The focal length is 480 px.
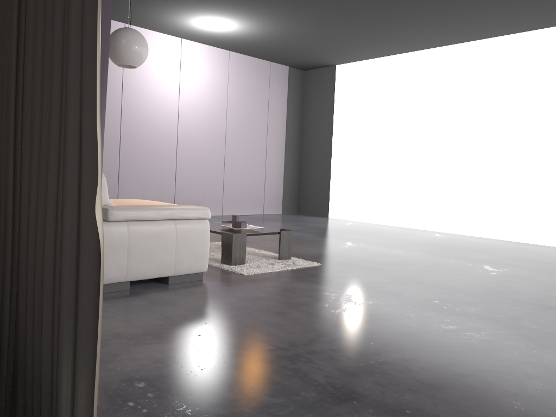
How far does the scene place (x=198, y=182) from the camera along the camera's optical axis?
8402mm

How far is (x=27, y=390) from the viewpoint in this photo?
122cm

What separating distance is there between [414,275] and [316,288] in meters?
1.11

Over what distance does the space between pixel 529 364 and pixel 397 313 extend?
83 centimetres

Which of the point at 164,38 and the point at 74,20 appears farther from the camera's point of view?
the point at 164,38

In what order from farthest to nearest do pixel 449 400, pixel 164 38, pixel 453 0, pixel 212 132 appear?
pixel 212 132 → pixel 164 38 → pixel 453 0 → pixel 449 400

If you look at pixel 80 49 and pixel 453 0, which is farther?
pixel 453 0

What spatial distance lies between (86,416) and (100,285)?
27cm

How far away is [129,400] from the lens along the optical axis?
5.35 ft

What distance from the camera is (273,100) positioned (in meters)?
9.50

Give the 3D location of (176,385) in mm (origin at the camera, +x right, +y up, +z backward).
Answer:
(-373, -737, -1763)

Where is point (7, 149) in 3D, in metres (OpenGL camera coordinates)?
(-0.79, 0.10, -1.41)

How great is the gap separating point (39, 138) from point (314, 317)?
1.90 metres

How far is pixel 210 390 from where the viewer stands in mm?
1737

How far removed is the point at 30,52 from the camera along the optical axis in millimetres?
1301

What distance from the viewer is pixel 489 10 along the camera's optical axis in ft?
20.0

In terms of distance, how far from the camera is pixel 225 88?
8700 millimetres

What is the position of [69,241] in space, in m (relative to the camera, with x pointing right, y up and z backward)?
(-0.45, -0.12, -1.05)

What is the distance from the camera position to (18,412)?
4.35 ft

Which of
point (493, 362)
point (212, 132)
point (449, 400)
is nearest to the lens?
point (449, 400)

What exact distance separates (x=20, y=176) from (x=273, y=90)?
27.4 ft

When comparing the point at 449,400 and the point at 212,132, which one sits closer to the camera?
the point at 449,400

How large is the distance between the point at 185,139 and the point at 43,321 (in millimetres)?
7206
